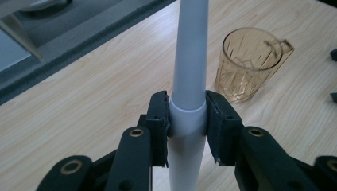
Input: How far away does point <28, 77> sit from the point where this was shot?
Output: 1.174 m
Input: Is point <83, 104> less than 0.19 m away from where the picture was taken?
Output: Nope
Input: Looking at this photo, is point <106, 164> or point <306, 45> farther from where the picture was taken?
Output: Point <306, 45>
